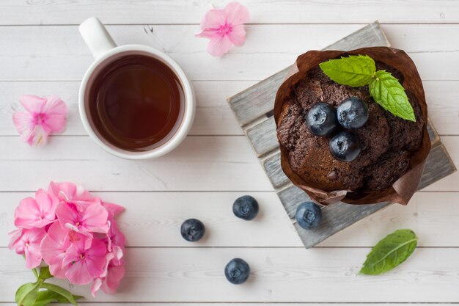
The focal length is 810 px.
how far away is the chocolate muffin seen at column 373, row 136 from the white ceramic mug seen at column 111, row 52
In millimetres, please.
Straight line: 164 millimetres.
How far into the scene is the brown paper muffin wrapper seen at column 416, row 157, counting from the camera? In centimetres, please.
I'd say 48.4 centimetres.
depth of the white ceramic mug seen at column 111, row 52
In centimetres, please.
The depth is 49.0 centimetres.
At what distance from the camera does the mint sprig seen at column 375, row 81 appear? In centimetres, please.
Maybe 45.8 centimetres.
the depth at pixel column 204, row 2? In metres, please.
About 0.542 metres from the camera.
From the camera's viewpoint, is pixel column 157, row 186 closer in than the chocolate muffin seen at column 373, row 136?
no
